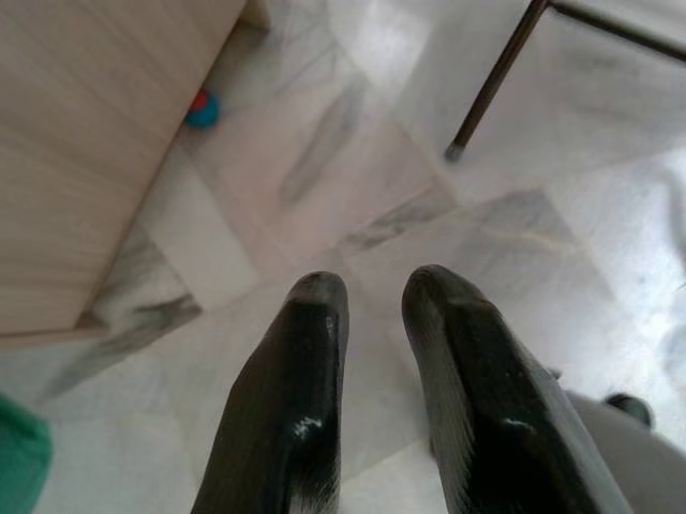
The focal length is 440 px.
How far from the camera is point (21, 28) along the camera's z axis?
367 millimetres

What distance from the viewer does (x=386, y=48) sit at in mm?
742

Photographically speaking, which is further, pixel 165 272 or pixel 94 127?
pixel 165 272

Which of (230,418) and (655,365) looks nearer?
(230,418)

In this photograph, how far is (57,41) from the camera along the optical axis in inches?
15.75

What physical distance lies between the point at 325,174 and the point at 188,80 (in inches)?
9.62

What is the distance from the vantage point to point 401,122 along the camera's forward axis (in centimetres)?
71.7

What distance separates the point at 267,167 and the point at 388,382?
0.401 meters

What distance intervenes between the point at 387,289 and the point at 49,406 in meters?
0.599

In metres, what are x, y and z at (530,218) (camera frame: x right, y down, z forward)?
(0.286, -0.059, 0.676)

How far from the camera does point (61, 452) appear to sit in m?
0.718

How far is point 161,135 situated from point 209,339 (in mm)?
321

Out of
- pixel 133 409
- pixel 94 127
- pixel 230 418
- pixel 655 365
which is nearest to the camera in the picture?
pixel 230 418

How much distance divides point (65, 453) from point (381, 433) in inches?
20.55

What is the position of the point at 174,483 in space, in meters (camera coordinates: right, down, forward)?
(-0.269, 0.356, 0.681)

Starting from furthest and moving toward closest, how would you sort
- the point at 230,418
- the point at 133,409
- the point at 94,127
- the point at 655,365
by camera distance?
the point at 133,409 → the point at 655,365 → the point at 94,127 → the point at 230,418

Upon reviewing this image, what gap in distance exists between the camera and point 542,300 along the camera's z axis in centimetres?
65.8

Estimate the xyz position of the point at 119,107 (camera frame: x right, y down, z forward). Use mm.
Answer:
(-266, -175, 510)

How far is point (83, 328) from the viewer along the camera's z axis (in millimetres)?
665

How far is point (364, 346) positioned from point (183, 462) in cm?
33.9

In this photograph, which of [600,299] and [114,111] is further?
[600,299]

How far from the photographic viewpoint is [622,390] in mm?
633

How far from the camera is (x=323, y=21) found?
76.3 centimetres
